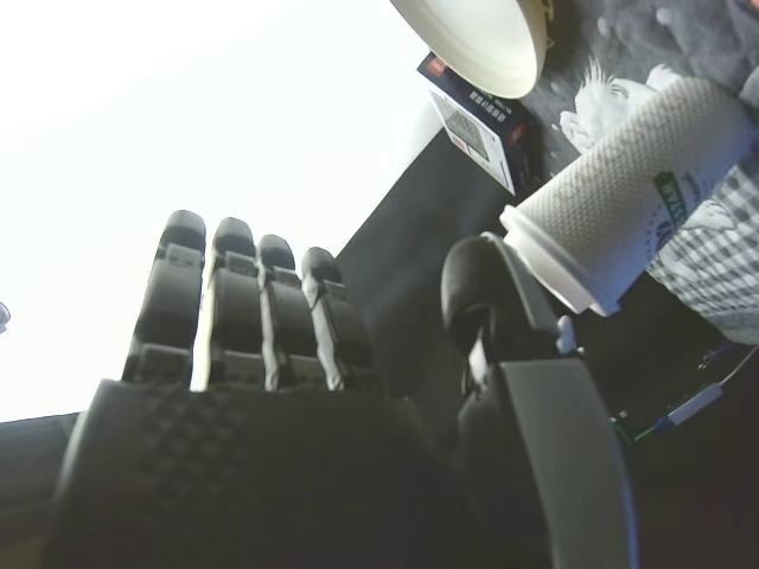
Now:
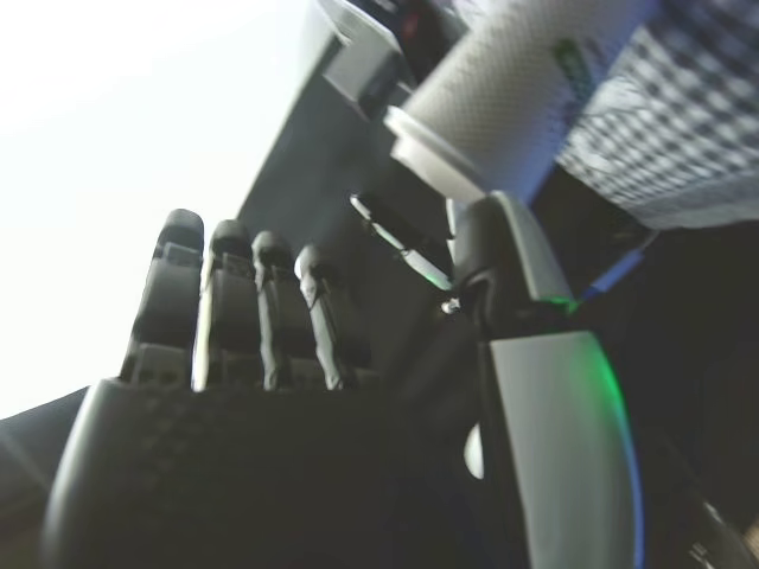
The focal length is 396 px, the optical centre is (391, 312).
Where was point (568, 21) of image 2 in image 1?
[669, 158]
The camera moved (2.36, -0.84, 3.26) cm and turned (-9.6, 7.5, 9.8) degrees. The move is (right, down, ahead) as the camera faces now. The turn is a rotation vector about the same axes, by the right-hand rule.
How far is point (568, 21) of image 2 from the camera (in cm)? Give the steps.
Match in image 1: (669, 158)
Lens distortion: too large to triangulate
Depth by eye ≈ 17.2 cm
